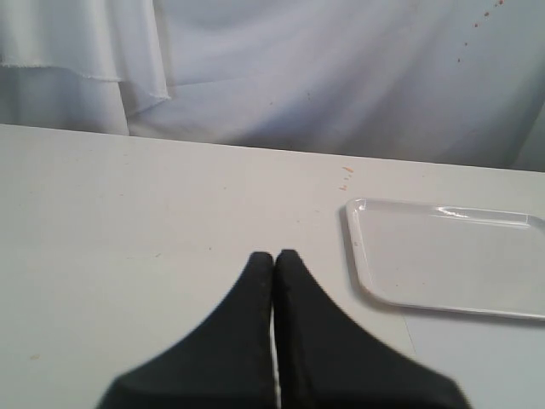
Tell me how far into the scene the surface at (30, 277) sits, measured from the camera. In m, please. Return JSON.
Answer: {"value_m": 0.412}
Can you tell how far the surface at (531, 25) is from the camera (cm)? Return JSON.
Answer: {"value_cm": 80.3}
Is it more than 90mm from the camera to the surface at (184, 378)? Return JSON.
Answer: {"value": false}
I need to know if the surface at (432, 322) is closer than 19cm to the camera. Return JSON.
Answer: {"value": false}
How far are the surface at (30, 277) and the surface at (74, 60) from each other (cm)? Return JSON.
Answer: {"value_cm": 52.9}
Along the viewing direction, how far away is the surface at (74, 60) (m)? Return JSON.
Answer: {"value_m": 0.804}
